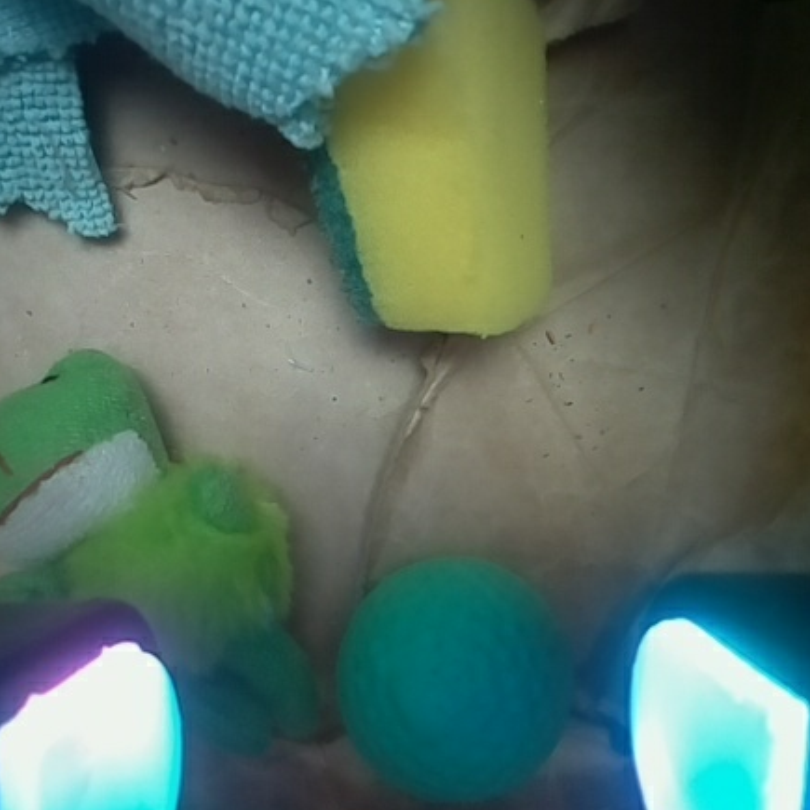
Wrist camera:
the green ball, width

4.3 centimeters.

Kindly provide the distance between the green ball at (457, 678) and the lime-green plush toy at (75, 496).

7.1 centimeters.

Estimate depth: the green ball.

10.4 centimeters.

